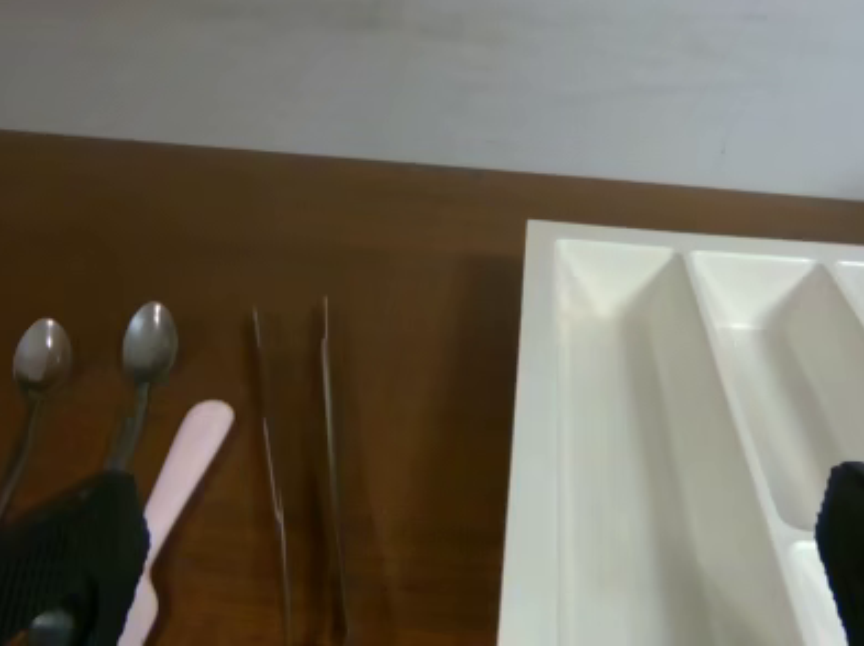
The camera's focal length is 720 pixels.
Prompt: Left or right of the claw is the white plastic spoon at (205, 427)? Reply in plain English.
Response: Left, judging by the image.

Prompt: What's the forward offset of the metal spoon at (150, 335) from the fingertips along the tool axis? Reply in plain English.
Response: About 24.4 cm, forward only.

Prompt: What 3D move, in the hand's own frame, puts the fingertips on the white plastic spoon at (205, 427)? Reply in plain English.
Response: Shift 13.3 cm to the left, 14.8 cm down and 19.2 cm forward.

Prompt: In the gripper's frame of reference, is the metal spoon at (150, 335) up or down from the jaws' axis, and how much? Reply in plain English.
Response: The up/down move of the end effector in its own frame that lines it up with the metal spoon at (150, 335) is 13.1 cm down.

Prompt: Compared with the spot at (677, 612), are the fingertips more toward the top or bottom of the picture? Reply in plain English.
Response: The fingertips are nearer the top of the picture than the spot at (677, 612).

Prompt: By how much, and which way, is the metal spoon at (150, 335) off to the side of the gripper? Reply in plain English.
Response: 17.7 cm to the left or so.

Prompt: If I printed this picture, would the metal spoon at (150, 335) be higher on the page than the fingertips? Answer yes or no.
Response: Yes.

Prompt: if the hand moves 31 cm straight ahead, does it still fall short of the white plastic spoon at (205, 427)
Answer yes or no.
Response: no

